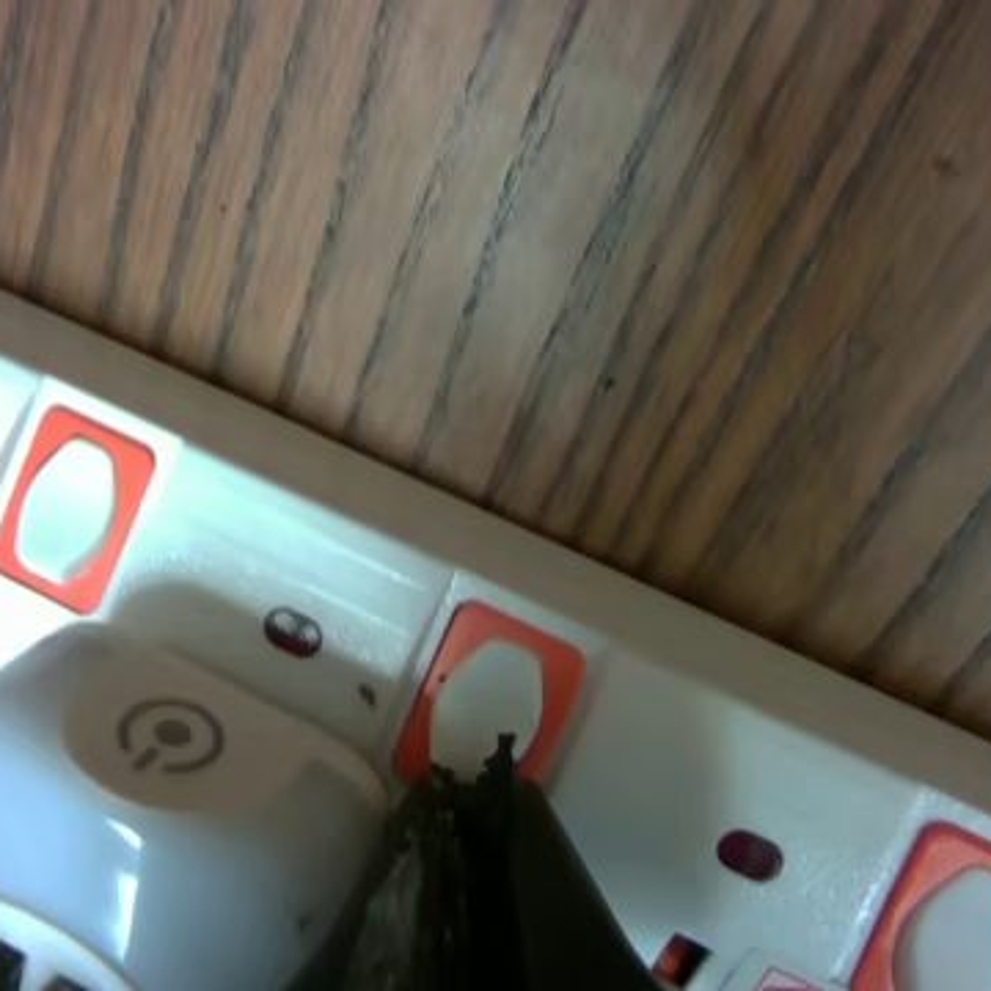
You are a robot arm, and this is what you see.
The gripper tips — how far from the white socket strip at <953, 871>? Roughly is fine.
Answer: 2 inches
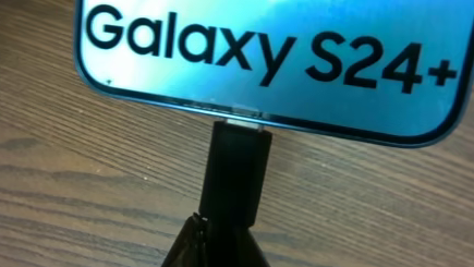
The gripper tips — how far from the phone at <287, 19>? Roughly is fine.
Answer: 2 inches
